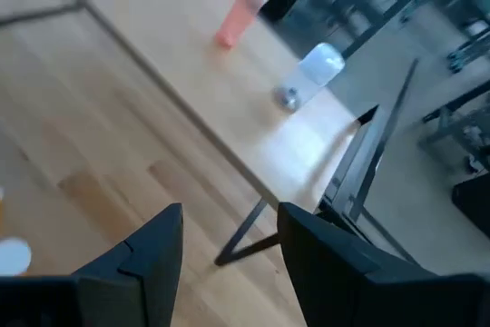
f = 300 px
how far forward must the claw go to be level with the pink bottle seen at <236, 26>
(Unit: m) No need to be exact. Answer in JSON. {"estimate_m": 0.22}
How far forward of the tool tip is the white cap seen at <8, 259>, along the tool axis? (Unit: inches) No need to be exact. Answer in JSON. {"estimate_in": 3}
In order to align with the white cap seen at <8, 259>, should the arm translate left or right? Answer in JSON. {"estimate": "left"}
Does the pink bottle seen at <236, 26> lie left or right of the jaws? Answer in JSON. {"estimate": "right"}
